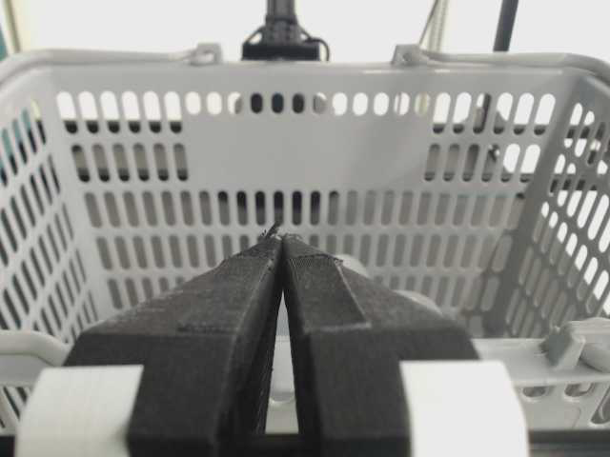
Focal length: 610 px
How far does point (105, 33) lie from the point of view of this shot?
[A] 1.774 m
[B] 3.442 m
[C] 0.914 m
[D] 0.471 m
C
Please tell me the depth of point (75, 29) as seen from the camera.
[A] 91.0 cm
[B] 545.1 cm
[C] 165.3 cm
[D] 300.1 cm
A
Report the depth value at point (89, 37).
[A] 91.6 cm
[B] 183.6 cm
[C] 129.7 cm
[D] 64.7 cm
A
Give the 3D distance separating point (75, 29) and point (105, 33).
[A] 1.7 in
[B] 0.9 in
A
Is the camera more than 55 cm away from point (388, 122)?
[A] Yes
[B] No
B
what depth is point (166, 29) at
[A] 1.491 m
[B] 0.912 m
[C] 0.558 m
B
